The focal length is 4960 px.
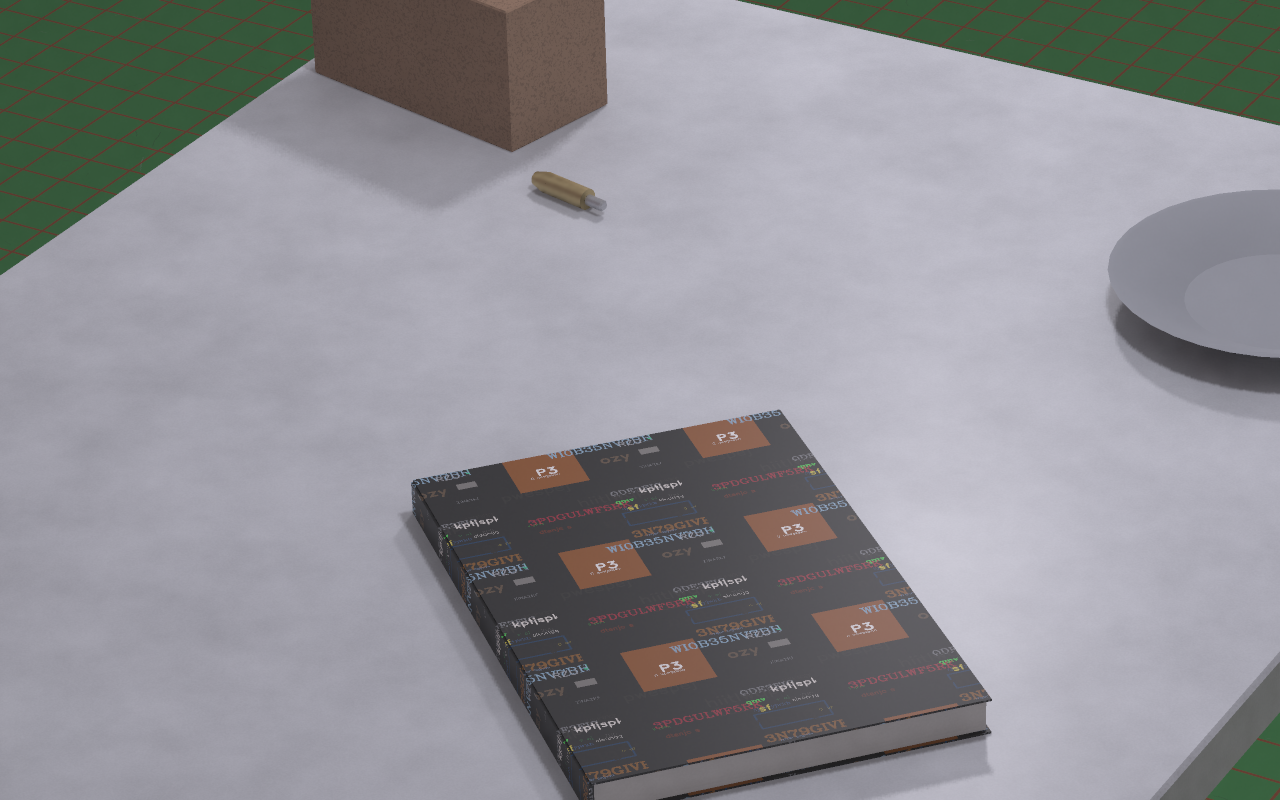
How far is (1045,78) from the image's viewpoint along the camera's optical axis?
8.127 ft

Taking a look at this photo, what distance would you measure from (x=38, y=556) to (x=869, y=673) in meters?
0.371

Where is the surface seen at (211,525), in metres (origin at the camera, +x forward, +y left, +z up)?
(2.125, 0.184, -0.054)

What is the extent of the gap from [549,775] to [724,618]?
11.3 centimetres

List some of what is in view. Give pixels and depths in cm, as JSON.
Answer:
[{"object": "book", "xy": [695, 611], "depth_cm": 202.5}]

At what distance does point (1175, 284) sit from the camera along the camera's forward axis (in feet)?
7.463

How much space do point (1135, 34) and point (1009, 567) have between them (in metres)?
2.135

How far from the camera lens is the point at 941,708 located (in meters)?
1.958

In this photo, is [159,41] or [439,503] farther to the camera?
[159,41]

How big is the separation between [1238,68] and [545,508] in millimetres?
2100

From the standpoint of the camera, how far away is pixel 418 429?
7.189 feet

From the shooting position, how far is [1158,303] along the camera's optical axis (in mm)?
2250

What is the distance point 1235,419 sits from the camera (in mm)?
2180

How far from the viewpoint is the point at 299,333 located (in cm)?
227.0

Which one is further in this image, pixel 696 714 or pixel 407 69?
pixel 407 69

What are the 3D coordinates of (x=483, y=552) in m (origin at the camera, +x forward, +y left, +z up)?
(2.069, 0.065, -0.064)

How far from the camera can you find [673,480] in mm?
2115

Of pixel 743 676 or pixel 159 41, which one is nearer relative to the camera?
pixel 743 676
